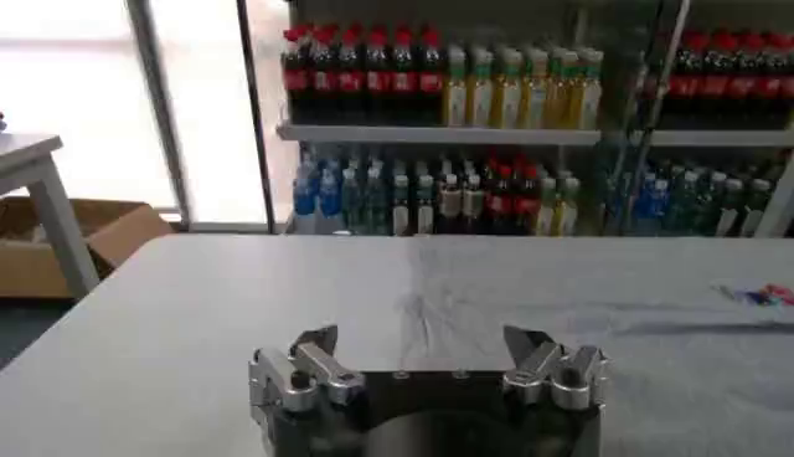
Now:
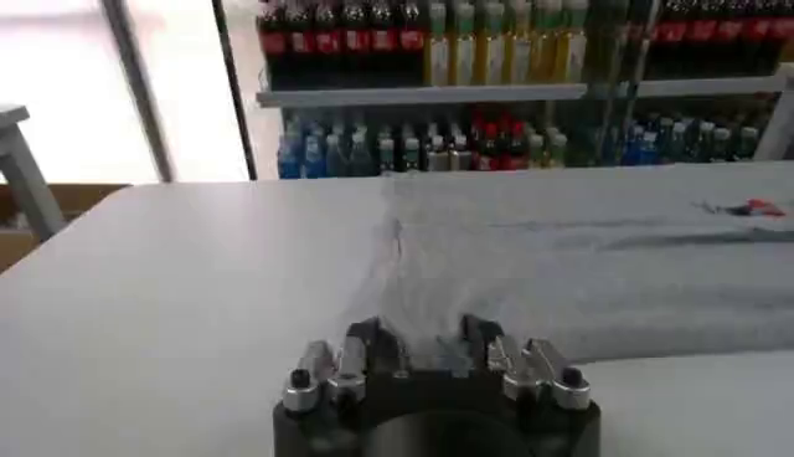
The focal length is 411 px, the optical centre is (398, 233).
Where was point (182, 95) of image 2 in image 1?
[203, 118]
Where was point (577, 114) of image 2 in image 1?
[590, 158]
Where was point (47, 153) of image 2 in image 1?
[71, 169]
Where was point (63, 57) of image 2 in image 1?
[93, 79]
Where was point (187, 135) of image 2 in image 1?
[205, 158]
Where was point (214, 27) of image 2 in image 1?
[238, 57]
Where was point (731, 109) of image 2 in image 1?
[743, 159]
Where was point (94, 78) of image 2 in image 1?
[120, 100]
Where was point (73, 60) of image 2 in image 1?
[102, 82]
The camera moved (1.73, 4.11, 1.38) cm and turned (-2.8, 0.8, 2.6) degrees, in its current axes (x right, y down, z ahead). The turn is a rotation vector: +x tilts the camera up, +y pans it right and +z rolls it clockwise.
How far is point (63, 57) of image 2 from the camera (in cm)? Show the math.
Match in image 1: (93, 79)
Lens distortion: small
With the camera's turn undone = (93, 79) rotated by (2.8, -0.8, -2.6) degrees = (71, 69)
Disparity in y = 69 − 57 = 12 px
Pixels from centre = 69 − 233 = -164 px
Depth = (focal length × move down − pixels from centre × move ahead) / disparity = (411 × 4.11 − (-164) × 1.38) / 12 = (1689.21 − (-226.32)) / 12 = 1915.53 / 12 = 159.6 cm
